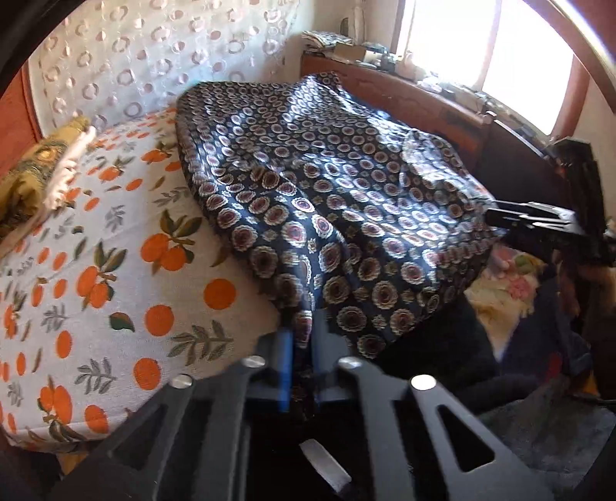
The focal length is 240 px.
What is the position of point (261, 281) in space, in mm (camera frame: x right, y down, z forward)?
(-23, 13, 136)

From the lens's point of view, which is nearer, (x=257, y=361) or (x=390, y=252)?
(x=257, y=361)

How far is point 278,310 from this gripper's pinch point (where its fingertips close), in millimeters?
14

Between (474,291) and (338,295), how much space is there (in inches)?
20.12

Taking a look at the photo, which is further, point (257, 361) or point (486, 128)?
point (486, 128)

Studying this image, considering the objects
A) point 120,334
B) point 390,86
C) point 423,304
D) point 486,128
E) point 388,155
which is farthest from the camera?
point 390,86

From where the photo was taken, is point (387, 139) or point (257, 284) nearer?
point (257, 284)

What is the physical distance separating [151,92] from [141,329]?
2.10m

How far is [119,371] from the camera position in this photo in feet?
0.32

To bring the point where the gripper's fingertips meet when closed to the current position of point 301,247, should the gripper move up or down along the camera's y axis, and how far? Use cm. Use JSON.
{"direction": "up", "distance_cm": 4.1}

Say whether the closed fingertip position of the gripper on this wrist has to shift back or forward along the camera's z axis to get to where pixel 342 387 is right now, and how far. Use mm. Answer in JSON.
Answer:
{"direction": "back", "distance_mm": 60}

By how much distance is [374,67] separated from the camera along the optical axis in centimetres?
125.3

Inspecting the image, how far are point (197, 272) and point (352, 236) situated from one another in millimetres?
105

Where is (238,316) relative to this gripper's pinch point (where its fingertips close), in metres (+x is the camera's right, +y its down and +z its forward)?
(-0.036, -0.002, 0.000)

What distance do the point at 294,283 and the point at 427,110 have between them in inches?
57.22

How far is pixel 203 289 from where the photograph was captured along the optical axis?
0.14 m

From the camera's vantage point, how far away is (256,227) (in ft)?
0.47

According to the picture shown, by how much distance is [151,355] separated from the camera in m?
0.11

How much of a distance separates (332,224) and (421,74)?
174.4cm

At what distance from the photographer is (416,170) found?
21.7 centimetres

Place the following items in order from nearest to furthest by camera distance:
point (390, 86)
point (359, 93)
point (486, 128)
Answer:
point (486, 128), point (390, 86), point (359, 93)

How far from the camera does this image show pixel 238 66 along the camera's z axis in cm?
147.0

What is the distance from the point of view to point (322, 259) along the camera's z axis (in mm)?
143

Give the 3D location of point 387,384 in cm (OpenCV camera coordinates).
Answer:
(2.8, 4.0, 6.5)

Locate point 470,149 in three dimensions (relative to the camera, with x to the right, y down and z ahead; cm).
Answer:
(90.2, -58.5, 93.6)

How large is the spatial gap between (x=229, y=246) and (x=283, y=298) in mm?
57
